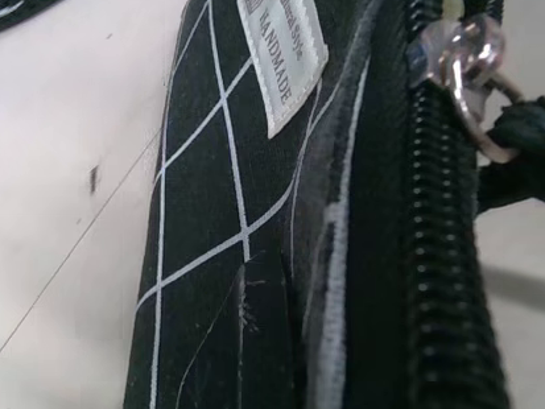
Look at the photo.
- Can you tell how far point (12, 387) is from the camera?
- About 0.160 m.
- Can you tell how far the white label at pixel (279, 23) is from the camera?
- About 0.138 m.
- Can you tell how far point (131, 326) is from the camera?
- About 0.152 m.
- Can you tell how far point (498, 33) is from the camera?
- About 0.069 m.
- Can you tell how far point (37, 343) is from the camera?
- About 0.166 m.
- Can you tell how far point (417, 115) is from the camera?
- About 0.067 m.
